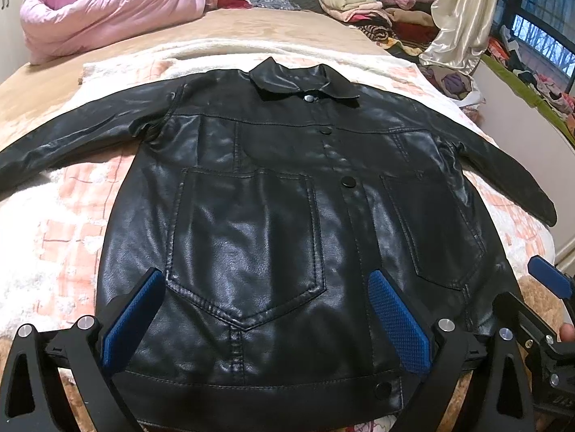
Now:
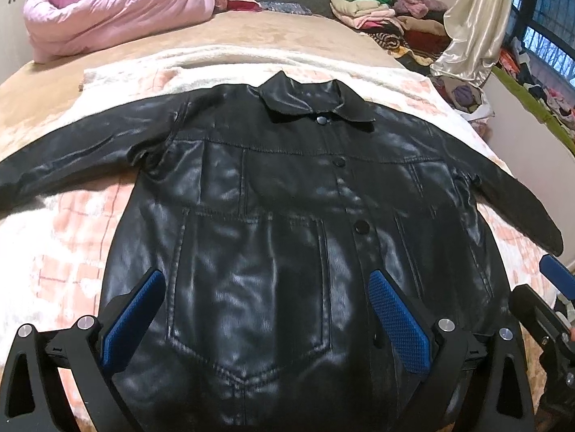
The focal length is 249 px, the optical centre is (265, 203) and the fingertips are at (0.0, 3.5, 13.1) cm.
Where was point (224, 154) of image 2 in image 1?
[219, 126]
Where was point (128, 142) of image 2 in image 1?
[130, 118]
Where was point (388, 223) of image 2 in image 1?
[376, 181]
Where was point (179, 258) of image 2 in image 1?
[178, 209]
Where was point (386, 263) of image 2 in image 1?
[374, 214]
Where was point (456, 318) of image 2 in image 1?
[451, 271]
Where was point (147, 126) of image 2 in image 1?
[147, 106]
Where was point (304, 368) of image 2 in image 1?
[300, 310]
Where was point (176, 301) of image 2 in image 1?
[174, 246]
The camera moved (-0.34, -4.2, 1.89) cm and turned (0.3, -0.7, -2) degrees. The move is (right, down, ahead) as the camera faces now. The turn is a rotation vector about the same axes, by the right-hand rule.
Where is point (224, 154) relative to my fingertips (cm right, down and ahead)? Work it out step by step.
Same point in image 1: (219, 126)
Lens distortion: too large to triangulate
Estimated depth ≈ 28.8 cm
Right of the camera ≈ -4.8 cm
Down from the camera ≈ -5.9 cm
Offset = (right, down, depth) − fingertips = (-4.8, -5.9, 28.8) − (0.0, 3.5, 13.1) = (-4.8, -9.4, 15.7) cm
Would the fingertips close on that exact spot? no
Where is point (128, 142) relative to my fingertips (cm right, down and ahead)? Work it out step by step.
Same point in image 1: (130, 118)
Lens distortion: too large to triangulate
Estimated depth ≈ 25.6 cm
Right of the camera ≈ -16.1 cm
Down from the camera ≈ -7.2 cm
Offset = (right, down, depth) − fingertips = (-16.1, -7.2, 25.6) − (0.0, 3.5, 13.1) = (-16.1, -10.7, 12.5) cm
Would the fingertips close on that exact spot? no
